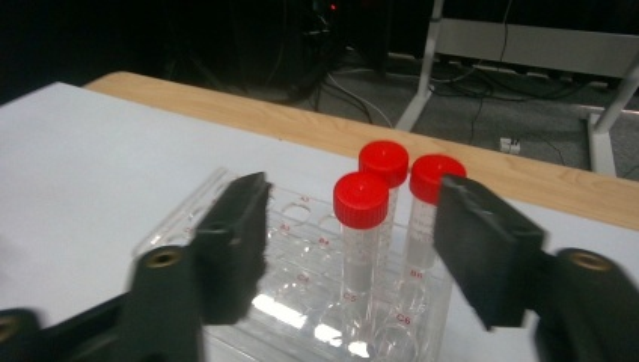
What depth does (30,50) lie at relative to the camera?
3.225 feet

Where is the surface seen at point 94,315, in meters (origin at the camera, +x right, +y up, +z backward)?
(-0.042, -0.025, -0.060)

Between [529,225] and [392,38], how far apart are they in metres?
2.148

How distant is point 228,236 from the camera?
0.069 meters

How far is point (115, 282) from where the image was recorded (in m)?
0.240

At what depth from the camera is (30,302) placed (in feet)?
0.756

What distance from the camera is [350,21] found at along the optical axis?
1.904 m

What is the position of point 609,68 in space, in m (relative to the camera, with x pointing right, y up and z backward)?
(1.114, 0.428, -1.247)

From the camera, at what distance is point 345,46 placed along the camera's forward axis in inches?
80.46

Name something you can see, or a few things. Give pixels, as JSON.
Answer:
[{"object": "clear plastic rack", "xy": [302, 302]}]

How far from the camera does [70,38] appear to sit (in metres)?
1.087

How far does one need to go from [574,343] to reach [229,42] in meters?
1.564

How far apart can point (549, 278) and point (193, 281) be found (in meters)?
0.069

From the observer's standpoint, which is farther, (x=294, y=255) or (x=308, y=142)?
(x=308, y=142)

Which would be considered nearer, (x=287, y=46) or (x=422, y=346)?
(x=422, y=346)

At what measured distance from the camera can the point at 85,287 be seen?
0.779ft

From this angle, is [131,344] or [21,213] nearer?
[131,344]

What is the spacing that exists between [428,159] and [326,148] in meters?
0.257
